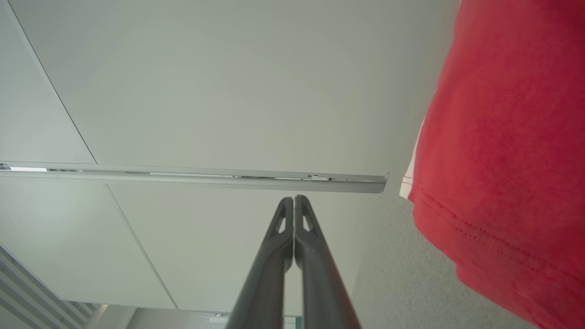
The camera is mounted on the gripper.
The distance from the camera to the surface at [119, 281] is 127.6 cm.
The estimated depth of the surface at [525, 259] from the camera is 9.2 cm.
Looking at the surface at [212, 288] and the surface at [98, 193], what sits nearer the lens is the surface at [98, 193].
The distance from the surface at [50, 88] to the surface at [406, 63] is 107.2 cm.
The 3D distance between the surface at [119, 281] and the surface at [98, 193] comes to 68.7 cm.
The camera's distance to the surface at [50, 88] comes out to 68.4 cm.
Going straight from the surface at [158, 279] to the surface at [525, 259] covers 150.2 cm.
